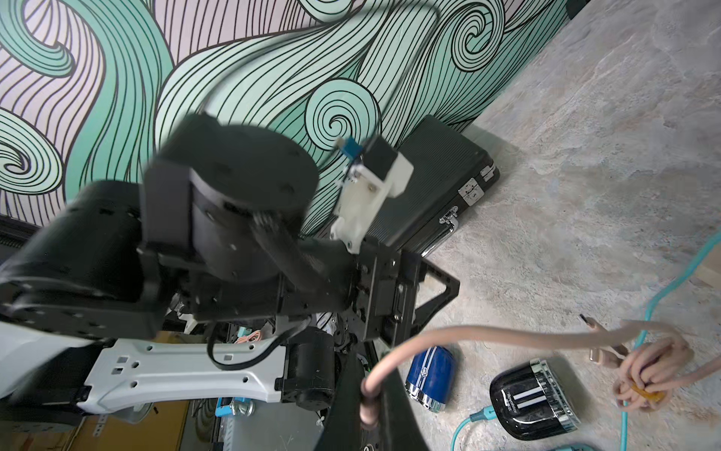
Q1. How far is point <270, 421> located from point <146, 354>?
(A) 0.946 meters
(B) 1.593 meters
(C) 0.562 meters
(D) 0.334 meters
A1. (D)

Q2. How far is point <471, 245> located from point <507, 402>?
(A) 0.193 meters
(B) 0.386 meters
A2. (A)

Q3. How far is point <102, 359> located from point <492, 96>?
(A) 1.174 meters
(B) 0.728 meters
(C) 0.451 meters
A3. (B)

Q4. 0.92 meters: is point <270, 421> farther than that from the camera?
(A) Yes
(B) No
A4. (B)

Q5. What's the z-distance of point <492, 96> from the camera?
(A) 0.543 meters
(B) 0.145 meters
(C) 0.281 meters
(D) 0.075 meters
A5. (A)

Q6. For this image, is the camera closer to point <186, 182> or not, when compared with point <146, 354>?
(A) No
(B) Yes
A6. (B)

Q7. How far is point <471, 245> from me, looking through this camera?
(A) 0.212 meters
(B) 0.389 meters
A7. (B)

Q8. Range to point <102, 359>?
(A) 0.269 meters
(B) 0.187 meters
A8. (A)

